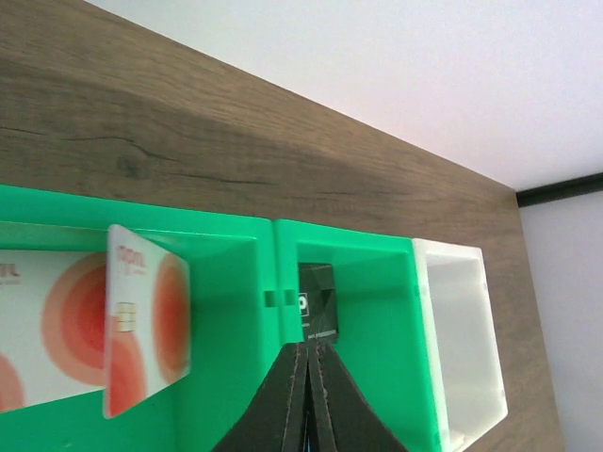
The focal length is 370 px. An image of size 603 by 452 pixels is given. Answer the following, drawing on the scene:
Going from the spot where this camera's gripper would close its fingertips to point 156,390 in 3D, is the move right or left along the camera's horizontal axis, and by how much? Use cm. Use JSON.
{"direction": "left", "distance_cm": 5.7}

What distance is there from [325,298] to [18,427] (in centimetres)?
17.5

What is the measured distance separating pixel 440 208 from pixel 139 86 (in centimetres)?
37.8

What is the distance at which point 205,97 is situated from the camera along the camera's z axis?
25.0 centimetres

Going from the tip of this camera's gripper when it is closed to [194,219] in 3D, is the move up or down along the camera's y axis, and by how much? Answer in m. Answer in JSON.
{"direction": "up", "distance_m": 0.038}

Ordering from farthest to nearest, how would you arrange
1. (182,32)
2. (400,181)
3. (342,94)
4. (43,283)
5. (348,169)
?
1. (400,181)
2. (348,169)
3. (342,94)
4. (182,32)
5. (43,283)

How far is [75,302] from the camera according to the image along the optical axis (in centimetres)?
14.2

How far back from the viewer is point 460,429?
0.321 metres

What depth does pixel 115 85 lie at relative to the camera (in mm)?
207

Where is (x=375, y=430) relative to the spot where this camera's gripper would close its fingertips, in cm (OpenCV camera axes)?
(1.0, -0.5, -4.1)

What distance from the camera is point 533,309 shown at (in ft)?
2.194

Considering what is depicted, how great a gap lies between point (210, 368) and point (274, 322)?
4.4 centimetres

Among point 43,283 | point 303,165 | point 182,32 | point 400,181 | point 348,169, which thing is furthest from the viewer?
point 400,181

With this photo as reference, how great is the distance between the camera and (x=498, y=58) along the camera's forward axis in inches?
11.54

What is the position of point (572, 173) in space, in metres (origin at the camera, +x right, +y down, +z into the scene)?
(0.478, -0.100, 0.654)

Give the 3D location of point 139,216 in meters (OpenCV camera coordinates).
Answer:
(-0.056, -0.004, 0.124)

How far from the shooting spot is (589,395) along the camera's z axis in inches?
26.09

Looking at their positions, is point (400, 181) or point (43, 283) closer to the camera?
point (43, 283)

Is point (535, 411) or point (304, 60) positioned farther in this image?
point (535, 411)

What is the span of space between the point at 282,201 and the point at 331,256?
7.3 centimetres

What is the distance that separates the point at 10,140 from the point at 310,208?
0.640ft

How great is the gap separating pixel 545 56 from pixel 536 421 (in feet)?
1.790

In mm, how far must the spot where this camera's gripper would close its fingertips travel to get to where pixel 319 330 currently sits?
160

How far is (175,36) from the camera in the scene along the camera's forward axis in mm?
238

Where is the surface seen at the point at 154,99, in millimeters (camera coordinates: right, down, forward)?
(-91, -79, 223)

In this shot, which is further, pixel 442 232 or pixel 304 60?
pixel 442 232

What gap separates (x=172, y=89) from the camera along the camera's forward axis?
23.3 centimetres
